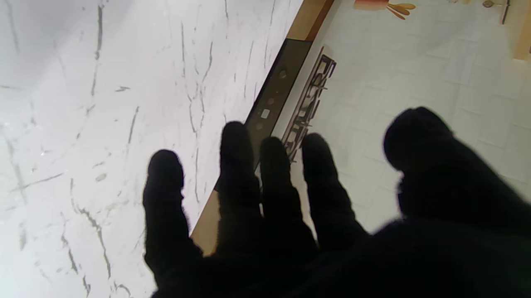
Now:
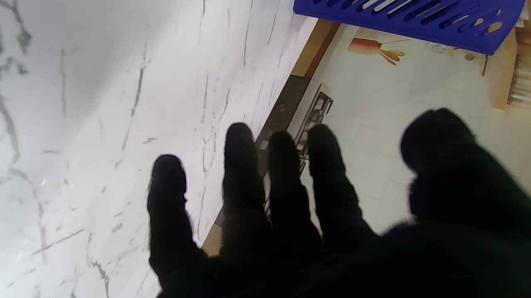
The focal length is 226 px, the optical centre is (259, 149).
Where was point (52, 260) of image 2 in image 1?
[34, 200]
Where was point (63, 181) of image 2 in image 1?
[29, 120]
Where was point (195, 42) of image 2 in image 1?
out of view
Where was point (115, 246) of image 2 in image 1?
[103, 195]
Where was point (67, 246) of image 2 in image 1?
[47, 188]
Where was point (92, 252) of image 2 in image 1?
[77, 198]
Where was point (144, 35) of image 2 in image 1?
out of view
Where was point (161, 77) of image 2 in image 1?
[125, 20]
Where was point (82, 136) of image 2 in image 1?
[41, 76]
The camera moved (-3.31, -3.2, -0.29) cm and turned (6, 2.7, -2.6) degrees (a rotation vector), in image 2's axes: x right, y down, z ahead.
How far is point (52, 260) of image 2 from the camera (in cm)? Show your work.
In image 1: (34, 200)
Lens distortion: small
Without the rotation = (34, 200) rotated by (-6, -2.7, 2.6) degrees = (2, 217)
Parallax in x = 2 - 52 = -50 px
Pixels from centre = 2 - 259 = -257 px
Depth = (focal length · move right - pixels from centre · move ahead) / parallax = (226 · (-3.31) - (-257) · (-0.29)) / (-50) = (-748.06 - 74.53) / (-50) = -822.59 / (-50) = 16.5 cm
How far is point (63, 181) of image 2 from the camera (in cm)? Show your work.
In image 1: (29, 120)
Lens distortion: small
Without the rotation = (29, 120) rotated by (-6, -2.7, 2.6) degrees = (10, 132)
Parallax in x = 10 - 63 = -53 px
Pixels from centre = 10 - 259 = -249 px
Depth = (focal length · move right - pixels from centre · move ahead) / parallax = (226 · (-3.31) - (-249) · (-0.29)) / (-53) = (-748.06 - 72.21) / (-53) = -820.27 / (-53) = 15.5 cm
